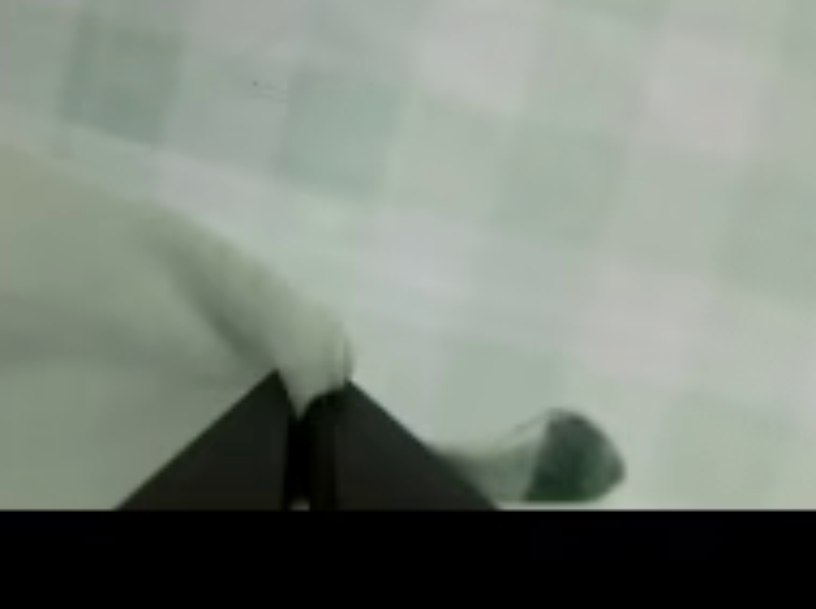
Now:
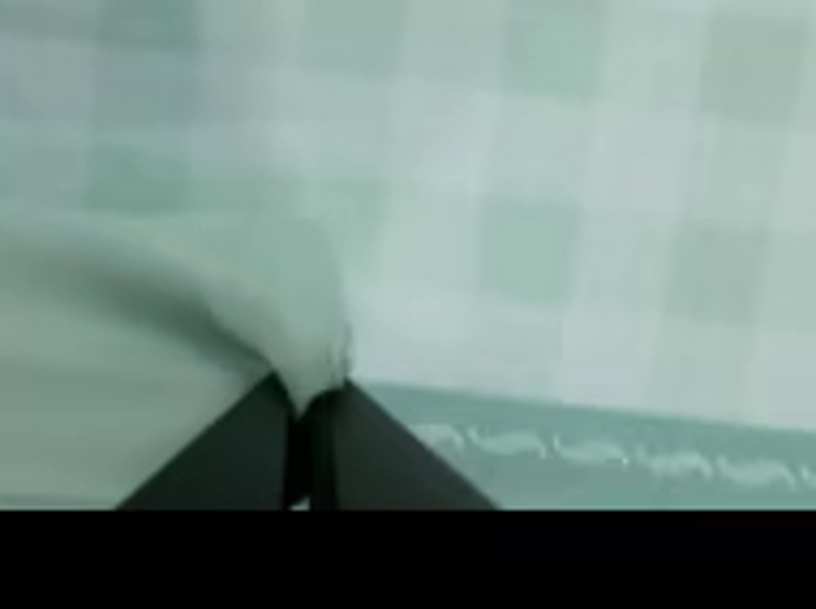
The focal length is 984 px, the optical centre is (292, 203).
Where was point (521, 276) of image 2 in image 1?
out of view
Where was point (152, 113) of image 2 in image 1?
hidden
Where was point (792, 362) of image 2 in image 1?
out of view
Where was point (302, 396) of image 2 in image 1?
on the gripper
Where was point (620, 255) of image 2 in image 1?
out of view
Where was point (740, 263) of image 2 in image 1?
out of view
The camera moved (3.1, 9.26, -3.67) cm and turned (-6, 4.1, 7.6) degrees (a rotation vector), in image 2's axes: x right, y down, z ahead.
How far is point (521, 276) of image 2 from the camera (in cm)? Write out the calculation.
Same point in image 1: out of view, so can't triangulate
Depth by eye ≈ 40.8 cm
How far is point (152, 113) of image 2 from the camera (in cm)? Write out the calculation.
Same point in image 1: hidden, so can't triangulate
Depth by eye ≈ 39.9 cm
